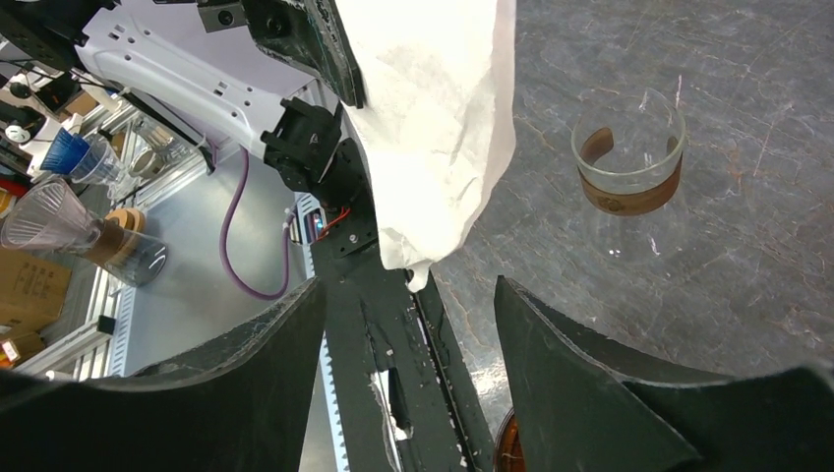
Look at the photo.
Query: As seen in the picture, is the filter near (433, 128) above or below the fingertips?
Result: The filter near (433, 128) appears above the fingertips in the picture.
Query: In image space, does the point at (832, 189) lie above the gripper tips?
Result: Yes.
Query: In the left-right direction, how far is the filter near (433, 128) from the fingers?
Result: I'd say 0.7 centimetres right.
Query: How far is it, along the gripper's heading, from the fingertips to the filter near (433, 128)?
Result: 0.6 centimetres or so.
